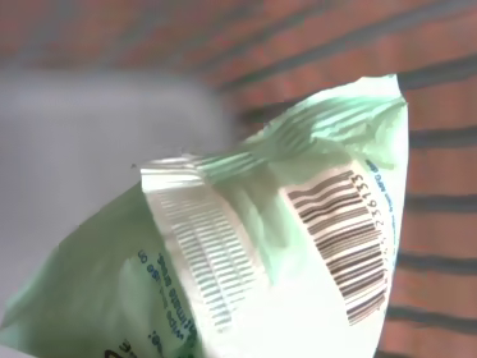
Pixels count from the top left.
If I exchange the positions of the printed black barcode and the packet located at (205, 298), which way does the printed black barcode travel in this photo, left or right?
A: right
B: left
B
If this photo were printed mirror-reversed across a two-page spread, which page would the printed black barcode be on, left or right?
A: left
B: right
A
